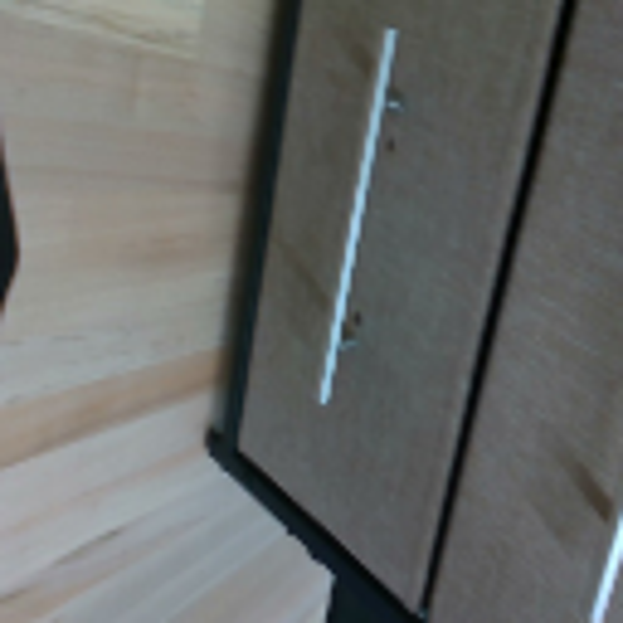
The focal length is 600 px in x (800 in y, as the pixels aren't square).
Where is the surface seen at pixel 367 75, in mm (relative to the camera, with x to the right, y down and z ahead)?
(44, -139, 476)

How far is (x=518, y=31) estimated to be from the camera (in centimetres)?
41.3

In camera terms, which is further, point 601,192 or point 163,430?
point 163,430

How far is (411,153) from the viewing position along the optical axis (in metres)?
0.460

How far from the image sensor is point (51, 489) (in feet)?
1.488

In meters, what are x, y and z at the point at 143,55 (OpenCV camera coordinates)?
(-0.120, -0.135, 0.430)

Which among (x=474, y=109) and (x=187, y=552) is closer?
(x=474, y=109)

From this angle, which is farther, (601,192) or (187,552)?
(187,552)

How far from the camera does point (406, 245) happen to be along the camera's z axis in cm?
46.7

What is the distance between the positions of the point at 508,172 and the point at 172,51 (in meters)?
0.252

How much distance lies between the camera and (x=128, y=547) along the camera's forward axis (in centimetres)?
53.7

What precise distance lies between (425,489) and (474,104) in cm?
21.7

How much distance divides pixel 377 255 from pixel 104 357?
8.69 inches

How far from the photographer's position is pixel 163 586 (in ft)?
1.924

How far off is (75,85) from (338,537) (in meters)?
0.338

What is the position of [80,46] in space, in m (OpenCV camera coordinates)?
(-0.149, -0.127, 0.391)

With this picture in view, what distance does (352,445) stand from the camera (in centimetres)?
50.4

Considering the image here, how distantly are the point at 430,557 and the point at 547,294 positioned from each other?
0.176 metres

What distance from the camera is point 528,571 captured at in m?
0.421

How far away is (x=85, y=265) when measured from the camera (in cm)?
43.1

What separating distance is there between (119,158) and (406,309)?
0.229 metres
